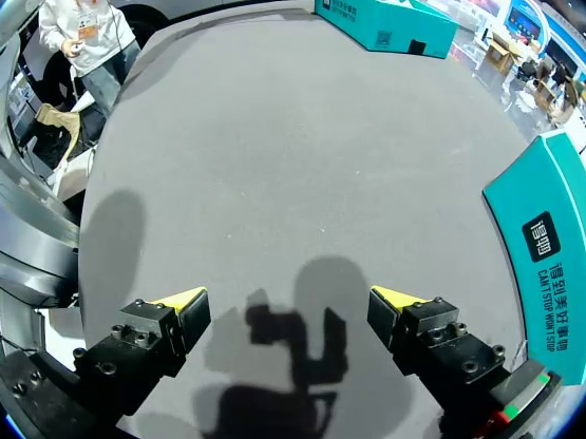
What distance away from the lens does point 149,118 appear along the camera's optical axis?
0.314 meters

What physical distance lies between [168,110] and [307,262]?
1.141 ft

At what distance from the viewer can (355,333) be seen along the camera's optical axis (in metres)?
0.193

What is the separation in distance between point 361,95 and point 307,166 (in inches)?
7.17

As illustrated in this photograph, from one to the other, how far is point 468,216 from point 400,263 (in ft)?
0.440

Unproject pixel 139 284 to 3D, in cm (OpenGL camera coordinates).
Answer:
(-17.8, -7.8, -20.9)

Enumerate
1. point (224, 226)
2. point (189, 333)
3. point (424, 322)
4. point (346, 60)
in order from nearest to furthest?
point (424, 322), point (189, 333), point (224, 226), point (346, 60)

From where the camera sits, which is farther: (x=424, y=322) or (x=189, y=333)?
(x=189, y=333)

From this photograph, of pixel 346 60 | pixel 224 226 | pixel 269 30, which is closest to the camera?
pixel 224 226

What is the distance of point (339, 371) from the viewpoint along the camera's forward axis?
178mm

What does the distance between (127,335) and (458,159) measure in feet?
1.353

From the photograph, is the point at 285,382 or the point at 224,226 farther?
the point at 224,226

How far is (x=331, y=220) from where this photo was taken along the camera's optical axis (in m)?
0.239

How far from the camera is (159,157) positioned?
10.93 inches

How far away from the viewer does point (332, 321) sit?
19.9 centimetres

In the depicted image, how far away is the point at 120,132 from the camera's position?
30.7 centimetres

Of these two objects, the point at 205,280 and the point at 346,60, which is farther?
the point at 346,60

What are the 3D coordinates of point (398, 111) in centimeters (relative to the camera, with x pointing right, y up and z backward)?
(17.5, 17.7, -30.9)

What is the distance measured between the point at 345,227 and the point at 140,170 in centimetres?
29.4

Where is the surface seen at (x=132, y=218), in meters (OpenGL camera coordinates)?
(-0.212, -0.001, -0.241)

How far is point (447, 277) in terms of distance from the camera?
210 millimetres

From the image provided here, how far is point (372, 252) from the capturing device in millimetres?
224

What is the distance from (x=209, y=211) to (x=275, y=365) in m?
0.180
